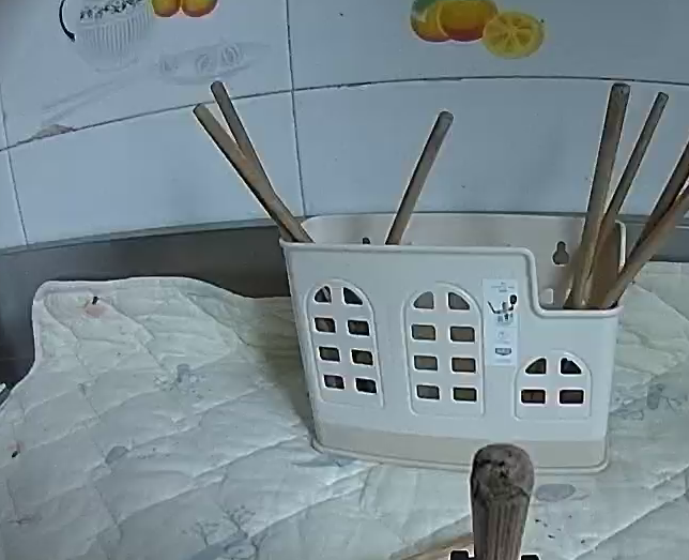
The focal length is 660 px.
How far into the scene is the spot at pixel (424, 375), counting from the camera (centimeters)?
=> 37.7 cm, roughly.
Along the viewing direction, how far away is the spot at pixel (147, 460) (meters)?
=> 0.442 m or so.
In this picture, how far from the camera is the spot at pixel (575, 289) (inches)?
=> About 13.5 in.
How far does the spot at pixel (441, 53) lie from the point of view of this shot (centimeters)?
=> The spot at pixel (441, 53) sits about 48.5 cm away.
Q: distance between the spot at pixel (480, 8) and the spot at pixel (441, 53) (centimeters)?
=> Close to 4.6 cm.
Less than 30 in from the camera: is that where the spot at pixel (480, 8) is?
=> yes
